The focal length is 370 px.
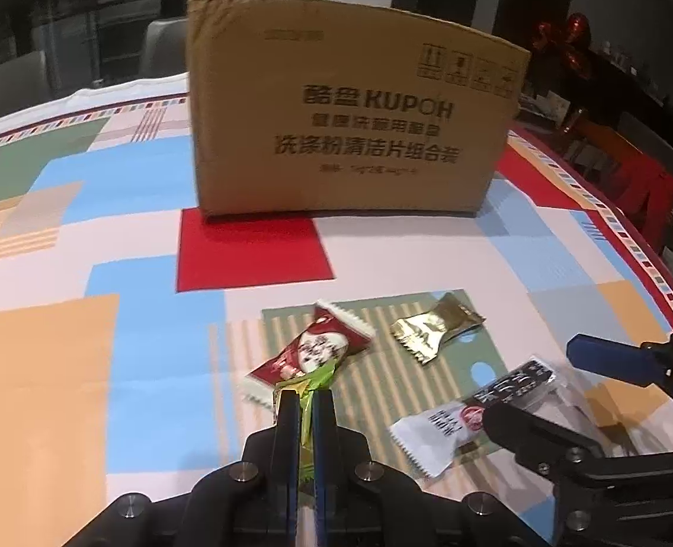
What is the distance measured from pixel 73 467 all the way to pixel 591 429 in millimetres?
281

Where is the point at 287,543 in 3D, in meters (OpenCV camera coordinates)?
(-0.009, 0.054, 0.058)

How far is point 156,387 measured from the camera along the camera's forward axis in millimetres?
152

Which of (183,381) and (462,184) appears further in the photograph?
(462,184)

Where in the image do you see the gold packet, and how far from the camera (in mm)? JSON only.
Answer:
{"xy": [434, 328], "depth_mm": 196}

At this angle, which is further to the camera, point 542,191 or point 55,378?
point 542,191

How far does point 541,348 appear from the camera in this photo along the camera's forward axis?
0.21 m

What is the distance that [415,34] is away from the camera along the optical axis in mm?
183

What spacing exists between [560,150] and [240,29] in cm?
92.7

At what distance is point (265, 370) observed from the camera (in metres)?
0.15

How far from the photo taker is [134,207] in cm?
24.9

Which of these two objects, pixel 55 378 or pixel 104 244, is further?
pixel 104 244

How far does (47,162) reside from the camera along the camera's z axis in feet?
0.98

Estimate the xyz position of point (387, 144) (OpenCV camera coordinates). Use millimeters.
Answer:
(35, -87, 234)

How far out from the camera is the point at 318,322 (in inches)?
6.87

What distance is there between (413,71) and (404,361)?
174mm

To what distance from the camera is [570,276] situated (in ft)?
0.90

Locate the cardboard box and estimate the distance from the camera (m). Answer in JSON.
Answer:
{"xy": [351, 118], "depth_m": 0.215}

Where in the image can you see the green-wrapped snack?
(310, 389)

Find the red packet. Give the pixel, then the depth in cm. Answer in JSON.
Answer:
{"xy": [316, 350], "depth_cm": 16.1}

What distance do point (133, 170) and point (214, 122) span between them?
150 mm
